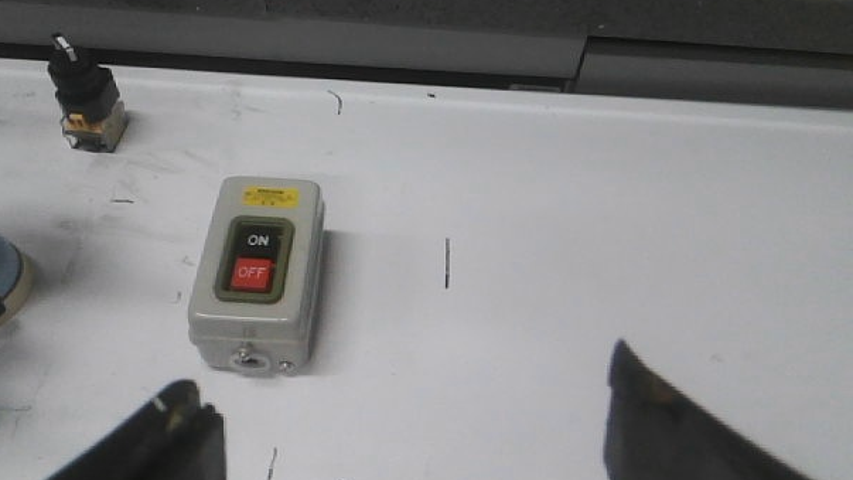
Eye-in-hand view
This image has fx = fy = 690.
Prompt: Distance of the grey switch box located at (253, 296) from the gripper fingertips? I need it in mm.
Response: 229 millimetres

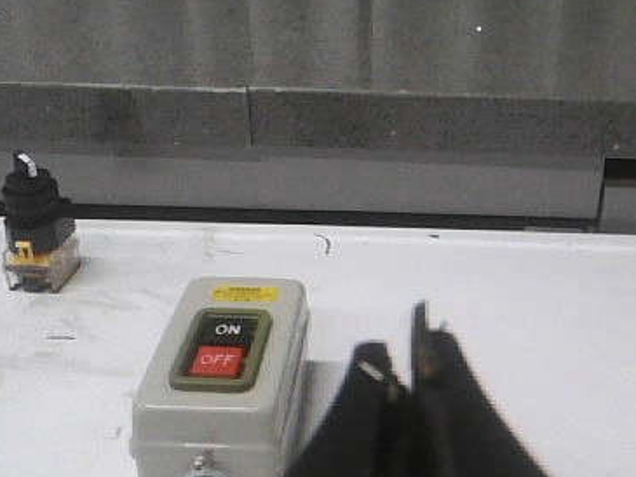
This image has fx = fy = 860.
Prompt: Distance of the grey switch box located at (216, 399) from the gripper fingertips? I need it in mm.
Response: 224 millimetres

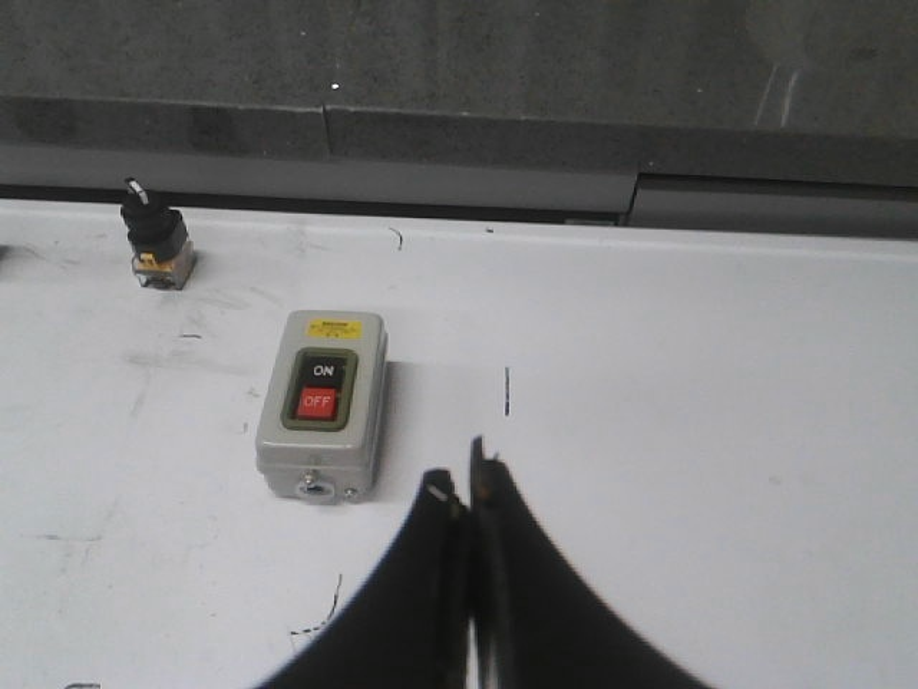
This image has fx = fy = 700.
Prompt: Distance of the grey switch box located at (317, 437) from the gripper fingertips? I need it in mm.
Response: 242 millimetres

